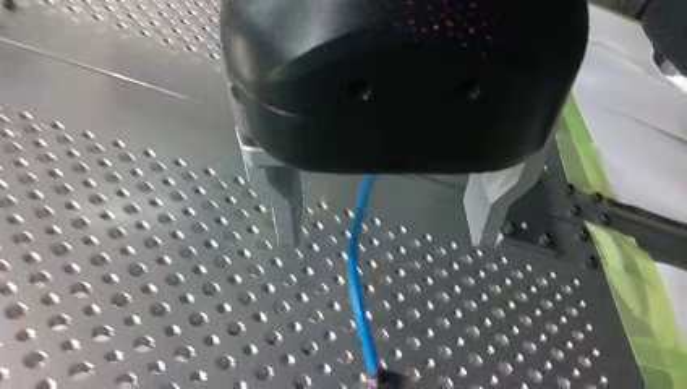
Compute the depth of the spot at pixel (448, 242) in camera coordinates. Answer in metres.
About 0.357 meters

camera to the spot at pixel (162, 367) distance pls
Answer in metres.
About 0.236 meters

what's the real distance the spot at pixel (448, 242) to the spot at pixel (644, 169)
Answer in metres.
About 0.313 meters

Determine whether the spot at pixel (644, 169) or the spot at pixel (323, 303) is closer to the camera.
The spot at pixel (323, 303)

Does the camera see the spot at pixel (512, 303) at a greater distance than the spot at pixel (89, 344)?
Yes

